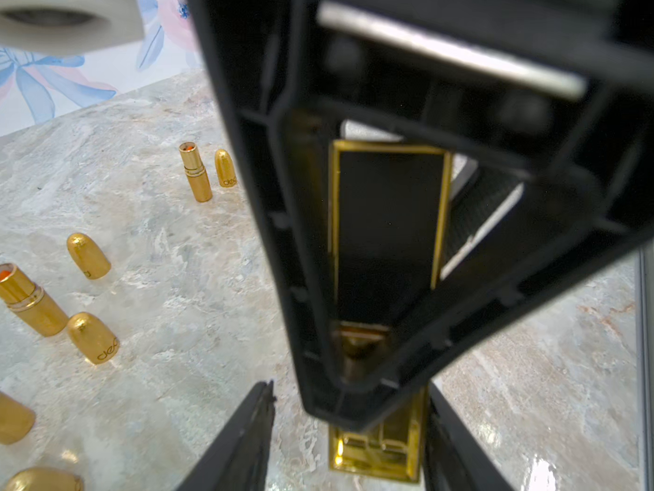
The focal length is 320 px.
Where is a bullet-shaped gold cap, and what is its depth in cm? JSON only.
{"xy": [87, 255], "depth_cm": 25.8}
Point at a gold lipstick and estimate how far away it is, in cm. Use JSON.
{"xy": [25, 296], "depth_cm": 21.0}
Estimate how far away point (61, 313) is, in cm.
23.6
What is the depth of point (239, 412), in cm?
7.7
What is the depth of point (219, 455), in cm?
6.4
